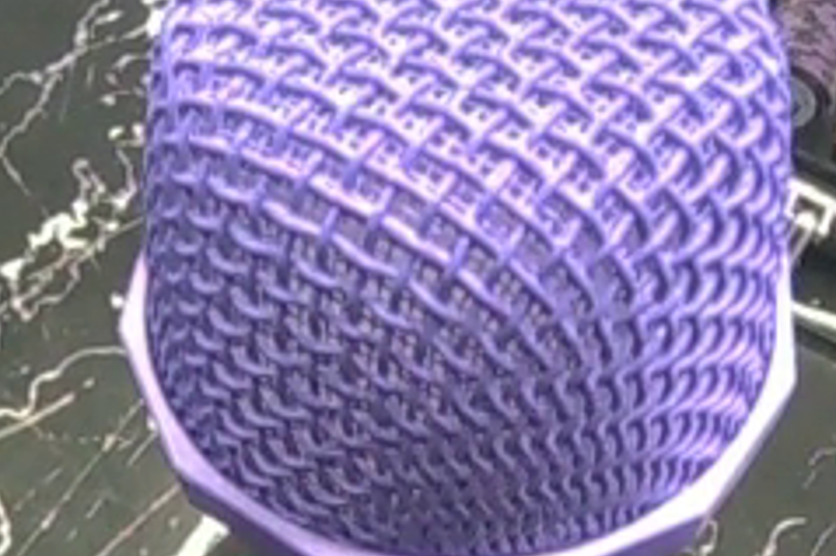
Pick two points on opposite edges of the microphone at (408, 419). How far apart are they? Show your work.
True size ≈ 4.2 cm
Opposite edges: (155, 419), (771, 419)
Size in pixels = 771 - 155 = 616 px
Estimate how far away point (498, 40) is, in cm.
7.6
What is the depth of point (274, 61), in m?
0.08
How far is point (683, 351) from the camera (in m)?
0.08
